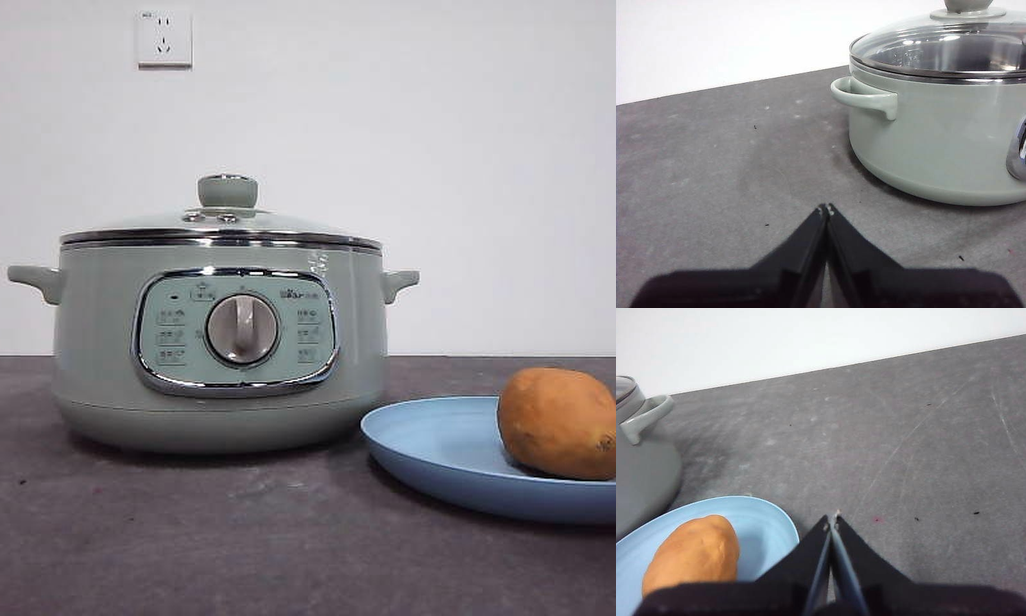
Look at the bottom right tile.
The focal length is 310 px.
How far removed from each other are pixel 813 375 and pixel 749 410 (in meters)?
0.18

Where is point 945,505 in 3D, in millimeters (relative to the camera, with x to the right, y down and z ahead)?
(118, 41, 289)

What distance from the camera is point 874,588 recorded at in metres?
0.07

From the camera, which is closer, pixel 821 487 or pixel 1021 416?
pixel 821 487

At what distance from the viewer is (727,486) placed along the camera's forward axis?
0.40 m

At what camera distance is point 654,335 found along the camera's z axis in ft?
2.37

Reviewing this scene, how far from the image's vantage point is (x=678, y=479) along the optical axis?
385mm

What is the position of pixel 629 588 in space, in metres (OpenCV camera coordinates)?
(-0.171, 0.113, 0.282)

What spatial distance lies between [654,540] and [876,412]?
1.132 feet

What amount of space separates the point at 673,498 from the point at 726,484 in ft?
0.22

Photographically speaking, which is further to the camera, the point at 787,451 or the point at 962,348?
the point at 962,348

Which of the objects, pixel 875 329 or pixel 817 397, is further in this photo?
pixel 875 329

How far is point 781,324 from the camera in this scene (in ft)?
2.25

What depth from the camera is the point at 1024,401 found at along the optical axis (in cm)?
41.4

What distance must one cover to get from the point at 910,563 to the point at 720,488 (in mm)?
255

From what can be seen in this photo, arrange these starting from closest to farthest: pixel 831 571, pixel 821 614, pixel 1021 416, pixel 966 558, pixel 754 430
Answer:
pixel 821 614
pixel 831 571
pixel 966 558
pixel 1021 416
pixel 754 430

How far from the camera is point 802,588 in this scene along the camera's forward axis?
0.07 m

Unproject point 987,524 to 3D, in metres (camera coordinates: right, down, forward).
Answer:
(0.143, 0.054, 0.261)

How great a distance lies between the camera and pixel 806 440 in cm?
45.7

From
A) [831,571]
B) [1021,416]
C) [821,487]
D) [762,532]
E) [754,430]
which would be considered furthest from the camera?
[754,430]

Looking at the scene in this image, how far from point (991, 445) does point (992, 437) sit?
0.02 meters

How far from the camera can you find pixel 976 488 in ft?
0.98
